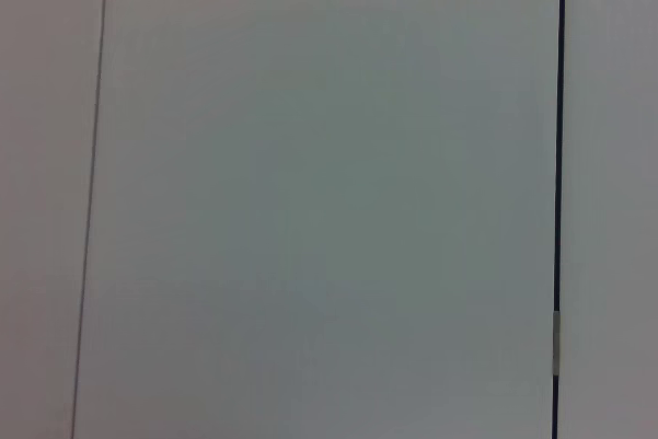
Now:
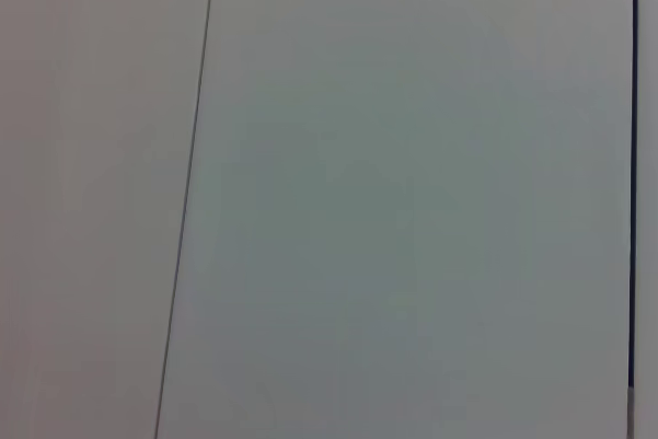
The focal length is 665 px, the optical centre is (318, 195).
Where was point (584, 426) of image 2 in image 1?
[509, 355]
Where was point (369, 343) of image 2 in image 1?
[292, 282]
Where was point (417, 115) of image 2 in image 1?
[336, 38]
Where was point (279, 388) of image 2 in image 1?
[201, 333]
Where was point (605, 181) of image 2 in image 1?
[531, 102]
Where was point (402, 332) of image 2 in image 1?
[325, 269]
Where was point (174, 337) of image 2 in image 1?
[88, 286]
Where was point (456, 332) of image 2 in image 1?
[380, 266]
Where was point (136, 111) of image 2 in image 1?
[32, 42]
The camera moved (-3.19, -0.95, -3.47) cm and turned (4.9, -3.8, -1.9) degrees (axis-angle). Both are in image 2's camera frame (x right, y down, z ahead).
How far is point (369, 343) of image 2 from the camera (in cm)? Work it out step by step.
Same point in image 1: (292, 282)
Lens distortion: small
Without the rotation = (292, 282) rotated by (-4.9, 3.8, 1.9) degrees = (332, 340)
Shift in x = 332 − 369 = -37 px
Pixels from centre = 332 − 318 = 14 px
Depth = (focal length × move right − pixels from centre × move ahead) ÷ shift = (665 × (-3.19) − 14 × (-3.47)) ÷ (-37) = (-2121.35 − (-48.58)) ÷ (-37) = -2072.77 ÷ (-37) = 56.0 cm
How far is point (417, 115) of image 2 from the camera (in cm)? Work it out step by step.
Same point in image 1: (336, 38)
Lens distortion: small
Without the rotation = (336, 38) rotated by (-4.9, 3.8, 1.9) degrees = (384, 98)
Shift in x = 384 − 417 = -33 px
Pixels from centre = 384 − 318 = 66 px
Depth = (focal length × move right − pixels from centre × move ahead) ÷ shift = (665 × (-3.19) − 66 × (-3.47)) ÷ (-33) = (-2121.35 − (-229.02)) ÷ (-33) = -1892.33 ÷ (-33) = 57.3 cm
